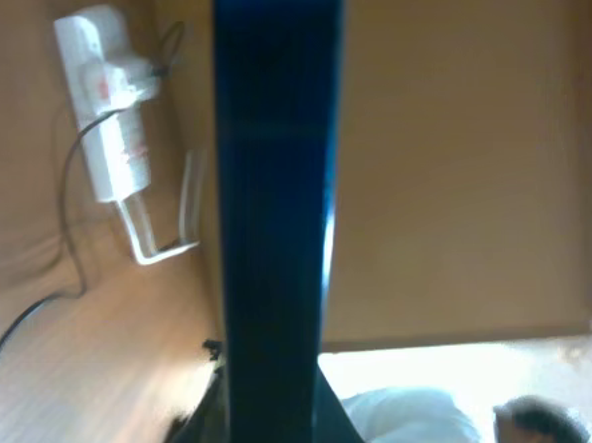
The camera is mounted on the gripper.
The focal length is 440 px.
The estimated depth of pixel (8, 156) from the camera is 354mm.
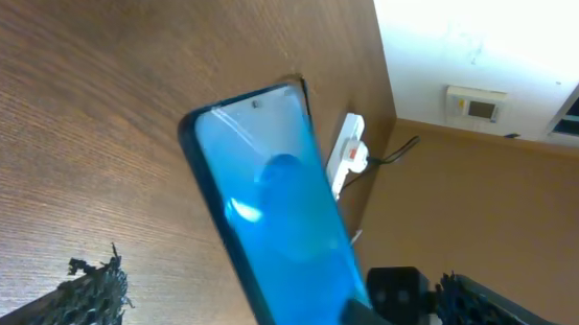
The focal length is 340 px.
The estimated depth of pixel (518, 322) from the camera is 69mm.
